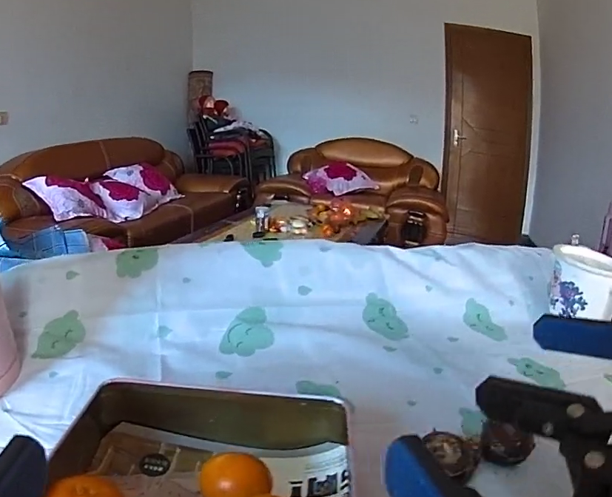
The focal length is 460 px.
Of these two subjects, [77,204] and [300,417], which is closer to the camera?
[300,417]

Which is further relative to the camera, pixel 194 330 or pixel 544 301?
pixel 544 301

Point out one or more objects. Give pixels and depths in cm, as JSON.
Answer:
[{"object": "white flowered mug", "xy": [584, 284], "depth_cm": 41.7}, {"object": "metal tin", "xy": [219, 395], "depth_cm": 24.8}]

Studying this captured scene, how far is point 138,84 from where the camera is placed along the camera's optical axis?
3.685 meters

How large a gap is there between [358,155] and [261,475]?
387.9cm

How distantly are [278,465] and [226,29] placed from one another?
487.4 centimetres

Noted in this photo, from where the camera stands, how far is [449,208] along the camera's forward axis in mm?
4314

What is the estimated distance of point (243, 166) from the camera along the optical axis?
13.428 ft

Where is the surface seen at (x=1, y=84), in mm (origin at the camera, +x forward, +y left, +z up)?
(2283, 1848, 1142)

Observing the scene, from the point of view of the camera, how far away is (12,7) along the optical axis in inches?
88.33

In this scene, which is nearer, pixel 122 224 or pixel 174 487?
pixel 174 487

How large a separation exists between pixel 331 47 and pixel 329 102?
1.868 ft

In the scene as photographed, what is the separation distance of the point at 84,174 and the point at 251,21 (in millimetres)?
2641

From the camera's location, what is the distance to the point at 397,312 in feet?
1.554

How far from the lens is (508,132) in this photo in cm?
402.9

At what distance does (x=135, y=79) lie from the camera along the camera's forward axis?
363.6 centimetres

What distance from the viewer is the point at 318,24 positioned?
4.168m

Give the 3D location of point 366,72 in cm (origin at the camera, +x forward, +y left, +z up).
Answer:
(419.2, -64.7, 172.8)
